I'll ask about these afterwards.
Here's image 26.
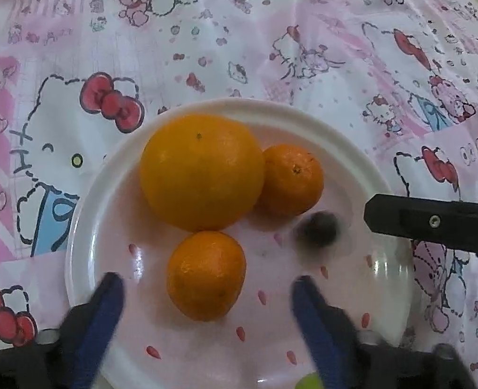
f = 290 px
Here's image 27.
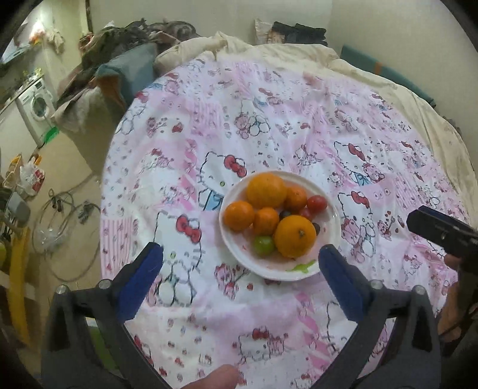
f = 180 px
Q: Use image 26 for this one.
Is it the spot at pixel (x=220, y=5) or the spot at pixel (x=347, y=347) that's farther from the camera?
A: spot at pixel (x=220, y=5)
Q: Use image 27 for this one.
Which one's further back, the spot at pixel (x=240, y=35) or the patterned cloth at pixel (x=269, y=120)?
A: spot at pixel (x=240, y=35)
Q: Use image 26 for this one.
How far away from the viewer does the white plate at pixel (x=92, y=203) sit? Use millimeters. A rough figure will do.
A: 139
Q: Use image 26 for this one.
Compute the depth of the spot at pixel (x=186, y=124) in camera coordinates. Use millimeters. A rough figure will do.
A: 138
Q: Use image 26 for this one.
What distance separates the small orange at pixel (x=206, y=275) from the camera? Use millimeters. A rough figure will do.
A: 122
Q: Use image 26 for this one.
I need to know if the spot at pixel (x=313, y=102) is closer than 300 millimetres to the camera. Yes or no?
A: Yes.
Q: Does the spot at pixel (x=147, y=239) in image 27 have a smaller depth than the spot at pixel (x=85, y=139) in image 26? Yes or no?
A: No.
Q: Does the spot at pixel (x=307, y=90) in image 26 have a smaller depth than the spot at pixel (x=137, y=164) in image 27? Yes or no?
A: Yes.
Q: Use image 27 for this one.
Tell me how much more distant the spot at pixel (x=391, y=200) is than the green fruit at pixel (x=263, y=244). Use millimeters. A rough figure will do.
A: 60
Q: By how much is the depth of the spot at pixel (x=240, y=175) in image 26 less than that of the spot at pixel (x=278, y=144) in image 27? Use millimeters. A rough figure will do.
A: 249
